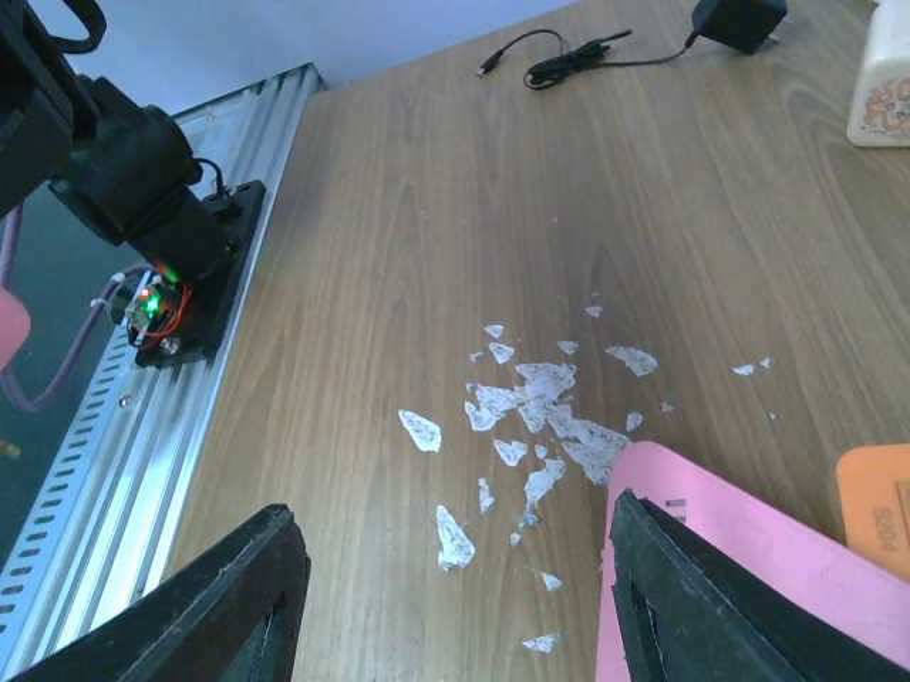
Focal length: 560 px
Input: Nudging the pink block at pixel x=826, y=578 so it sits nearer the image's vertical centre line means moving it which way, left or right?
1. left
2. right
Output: 1
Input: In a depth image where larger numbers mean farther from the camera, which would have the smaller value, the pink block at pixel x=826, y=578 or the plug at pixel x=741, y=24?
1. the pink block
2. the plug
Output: 1
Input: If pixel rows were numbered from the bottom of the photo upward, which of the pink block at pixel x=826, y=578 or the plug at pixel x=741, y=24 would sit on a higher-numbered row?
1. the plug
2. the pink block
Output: 1
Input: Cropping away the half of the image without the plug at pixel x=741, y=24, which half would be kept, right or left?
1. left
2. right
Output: 2
